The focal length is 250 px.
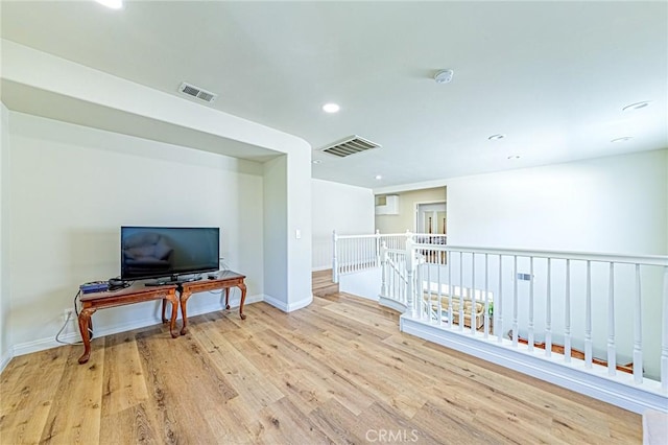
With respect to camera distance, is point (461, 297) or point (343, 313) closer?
point (461, 297)

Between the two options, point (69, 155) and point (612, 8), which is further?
point (69, 155)

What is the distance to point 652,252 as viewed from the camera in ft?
13.4

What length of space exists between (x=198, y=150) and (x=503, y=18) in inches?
137

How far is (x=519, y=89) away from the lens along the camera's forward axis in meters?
2.36

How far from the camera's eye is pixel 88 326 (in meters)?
2.32

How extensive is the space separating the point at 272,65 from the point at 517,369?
3.27m

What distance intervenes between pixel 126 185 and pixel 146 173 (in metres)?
0.25

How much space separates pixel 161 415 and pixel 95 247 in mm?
2087

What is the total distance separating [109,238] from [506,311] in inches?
277

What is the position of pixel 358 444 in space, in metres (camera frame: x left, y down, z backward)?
(-0.14, 1.27, -1.43)

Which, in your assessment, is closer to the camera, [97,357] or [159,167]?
[97,357]

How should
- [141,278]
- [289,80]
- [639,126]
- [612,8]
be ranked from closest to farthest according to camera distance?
[612,8] < [289,80] < [141,278] < [639,126]

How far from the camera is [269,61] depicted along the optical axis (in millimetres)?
1973

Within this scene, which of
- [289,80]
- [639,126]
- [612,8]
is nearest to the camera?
[612,8]

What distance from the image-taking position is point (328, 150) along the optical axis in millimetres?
4234

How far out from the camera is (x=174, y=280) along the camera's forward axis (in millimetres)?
2932

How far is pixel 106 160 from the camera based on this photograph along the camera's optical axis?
2.79 metres

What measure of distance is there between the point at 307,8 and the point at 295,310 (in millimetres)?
3342

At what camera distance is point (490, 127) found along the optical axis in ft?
10.8

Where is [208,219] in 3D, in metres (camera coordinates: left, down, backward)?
(1.78, -0.04, -3.55)

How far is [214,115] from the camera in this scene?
9.21ft

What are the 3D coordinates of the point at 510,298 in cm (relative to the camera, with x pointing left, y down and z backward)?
(-374, 160, -530)
